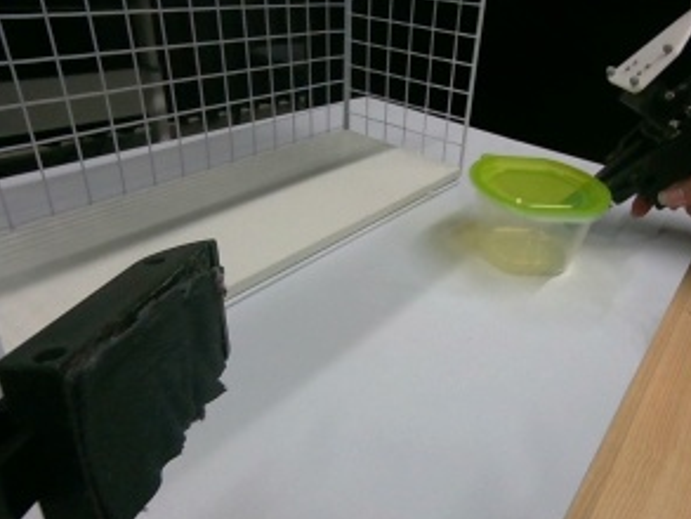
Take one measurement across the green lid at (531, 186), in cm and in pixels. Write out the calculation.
Real span: about 10.4 cm
Edge pixels: (471, 178), (609, 197)
Apparent span = sqrt((609 - 471)^2 + (197 - 178)^2) = 139 px
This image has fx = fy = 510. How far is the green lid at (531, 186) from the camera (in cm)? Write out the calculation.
Depth = focal length * real span / apparent span = 510 * 10.4 / 139 = 38.2 cm
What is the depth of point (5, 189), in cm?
38.8
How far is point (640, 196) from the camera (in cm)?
42.6
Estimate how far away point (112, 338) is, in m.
0.06
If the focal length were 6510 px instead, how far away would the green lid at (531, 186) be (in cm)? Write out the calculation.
Depth = focal length * real span / apparent span = 6510 * 10.4 / 139 = 487.1 cm
